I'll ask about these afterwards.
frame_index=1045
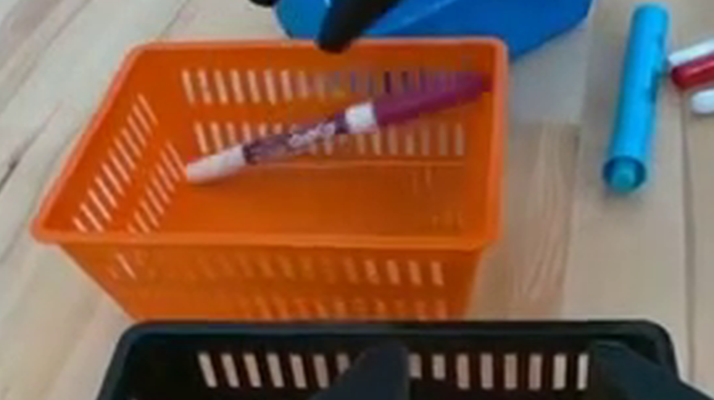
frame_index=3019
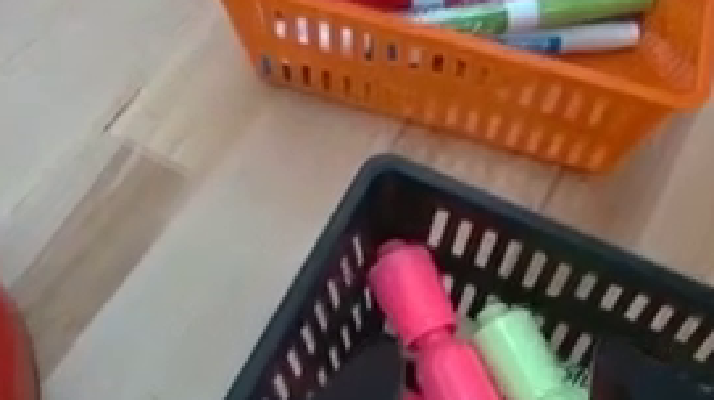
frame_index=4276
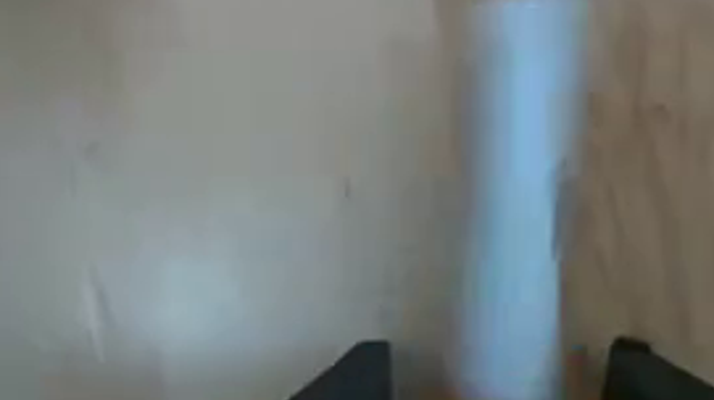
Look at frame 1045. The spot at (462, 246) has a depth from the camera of 25 cm.
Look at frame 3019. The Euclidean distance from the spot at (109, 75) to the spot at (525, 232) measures 16 cm.
